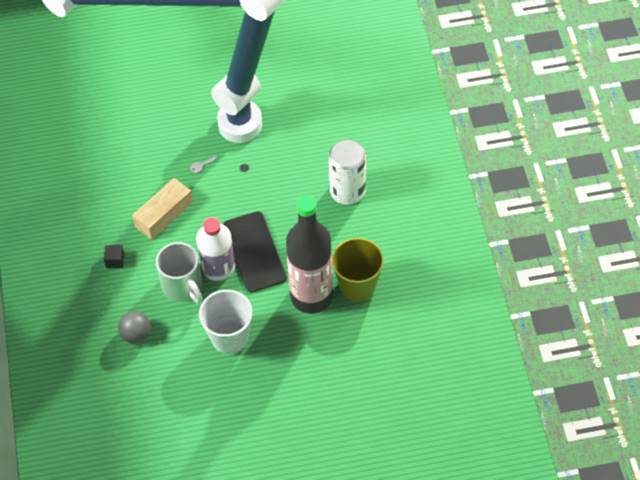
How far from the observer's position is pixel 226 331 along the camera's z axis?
258.7cm

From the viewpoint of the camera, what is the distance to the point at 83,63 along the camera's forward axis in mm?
2913

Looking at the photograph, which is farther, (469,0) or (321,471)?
(469,0)

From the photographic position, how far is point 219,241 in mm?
2556

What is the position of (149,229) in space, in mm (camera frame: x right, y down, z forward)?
(-308, -19, 2664)

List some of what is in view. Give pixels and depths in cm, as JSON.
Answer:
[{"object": "cup", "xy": [226, 320], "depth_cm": 259.0}, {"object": "bottle", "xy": [215, 250], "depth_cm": 256.0}]

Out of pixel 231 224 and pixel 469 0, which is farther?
pixel 469 0

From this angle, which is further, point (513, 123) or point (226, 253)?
point (513, 123)

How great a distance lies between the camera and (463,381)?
2.53 meters

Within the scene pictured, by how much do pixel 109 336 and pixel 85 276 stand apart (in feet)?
0.44

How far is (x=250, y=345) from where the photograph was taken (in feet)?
8.45

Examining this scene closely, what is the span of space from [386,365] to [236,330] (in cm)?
27.1

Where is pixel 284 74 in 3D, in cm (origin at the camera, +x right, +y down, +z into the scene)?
(-7.0, -32.4, 288.7)

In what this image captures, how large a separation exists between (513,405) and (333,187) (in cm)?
52.1

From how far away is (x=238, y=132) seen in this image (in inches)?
109.24

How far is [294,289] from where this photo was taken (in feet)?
8.38

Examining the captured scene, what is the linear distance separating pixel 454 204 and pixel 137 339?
63.5 centimetres

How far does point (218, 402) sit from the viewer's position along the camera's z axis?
2.52 metres
